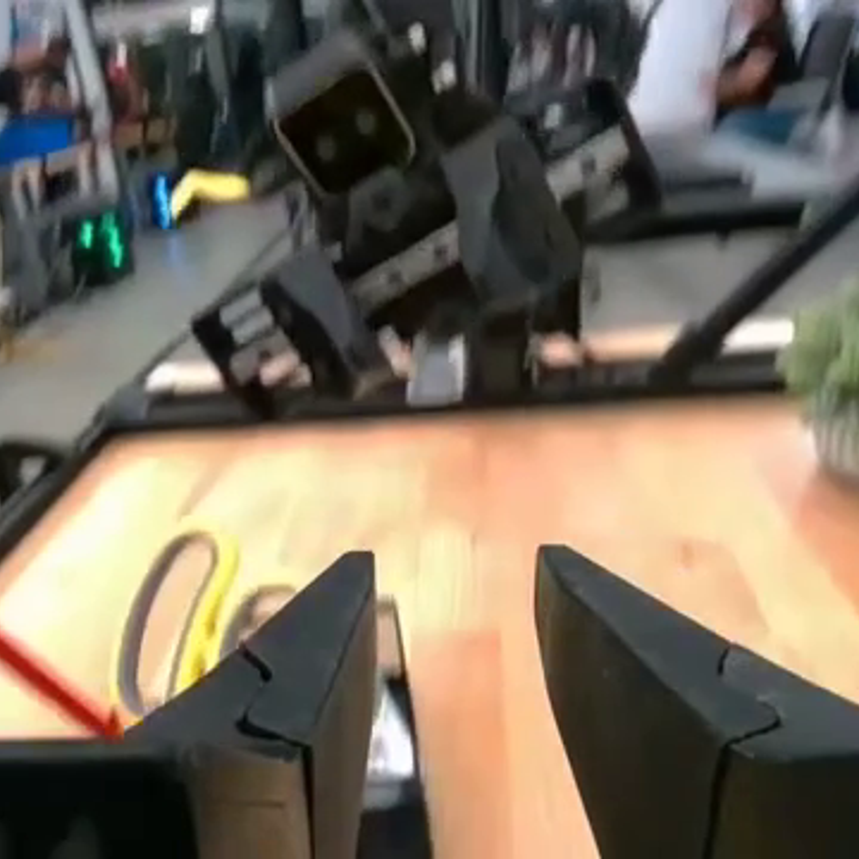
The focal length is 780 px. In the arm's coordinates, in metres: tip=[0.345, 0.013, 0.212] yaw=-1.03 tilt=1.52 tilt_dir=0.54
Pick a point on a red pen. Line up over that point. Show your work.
Red pen: pixel (39, 681)
Going straight down, the gripper lands: below the image
Gap right in the image: about -0.120 m
Gap up in the image: about 0.088 m
Image right, in the arm's axes = (cos(yaw), sin(yaw)) = (cos(-1.03), sin(-1.03)) = (0.515, -0.857)
Image up, in the arm's axes = (-sin(yaw), cos(yaw)) = (0.857, 0.515)
Move = gap right * image right + gap up * image up = -0.120 * (0.515, -0.857) + 0.088 * (0.857, 0.515) = (0.014, 0.148) m
New position = tip + move = (0.345, 0.013) + (0.014, 0.148) = (0.359, 0.161) m
Length of the move = sqrt(0.014^2 + 0.148^2) = 0.149 m
Lined up before moving (within 0.02 m)? 0.149 >= 0.02, so no
